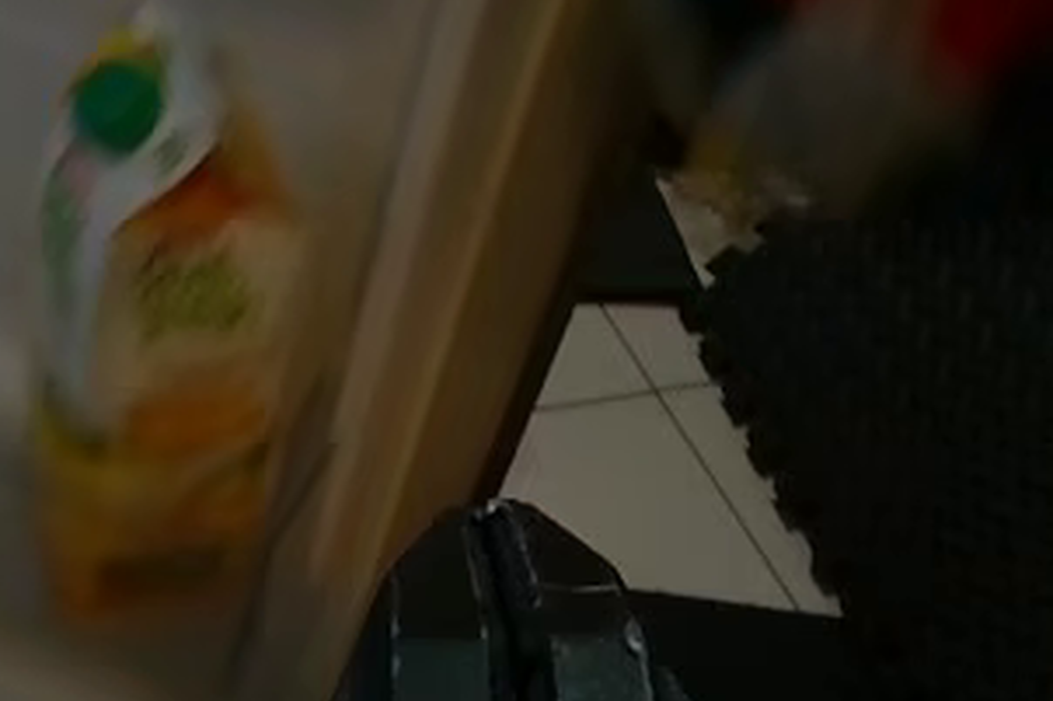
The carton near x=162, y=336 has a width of 0.07 m.
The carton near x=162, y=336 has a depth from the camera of 0.37 m.
